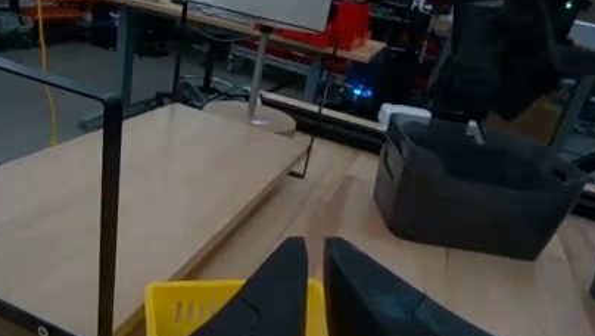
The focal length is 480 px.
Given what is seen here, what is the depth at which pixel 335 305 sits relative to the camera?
93mm

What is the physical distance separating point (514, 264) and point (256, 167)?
30.9cm

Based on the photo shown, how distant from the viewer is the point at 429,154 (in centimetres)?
49.3

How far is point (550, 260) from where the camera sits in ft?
1.860

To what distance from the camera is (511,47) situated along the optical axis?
527mm

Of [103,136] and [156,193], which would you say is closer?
[103,136]

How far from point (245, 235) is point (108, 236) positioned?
253mm

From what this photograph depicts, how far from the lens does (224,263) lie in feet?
1.401

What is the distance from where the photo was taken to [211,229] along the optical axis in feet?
1.282

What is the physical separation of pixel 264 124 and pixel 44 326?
499 millimetres

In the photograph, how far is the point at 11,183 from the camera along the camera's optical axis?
0.380 m

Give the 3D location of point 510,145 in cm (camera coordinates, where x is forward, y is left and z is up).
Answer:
(58.6, -25.7, 2.7)

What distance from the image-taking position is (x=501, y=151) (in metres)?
0.586

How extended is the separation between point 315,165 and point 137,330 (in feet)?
1.348

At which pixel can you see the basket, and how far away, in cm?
(473, 190), 50.0 cm

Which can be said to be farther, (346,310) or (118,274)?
(118,274)

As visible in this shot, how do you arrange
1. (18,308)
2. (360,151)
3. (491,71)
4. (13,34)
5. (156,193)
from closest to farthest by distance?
(18,308) < (156,193) < (491,71) < (360,151) < (13,34)

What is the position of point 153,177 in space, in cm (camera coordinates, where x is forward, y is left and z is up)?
(45.2, 13.8, -0.9)
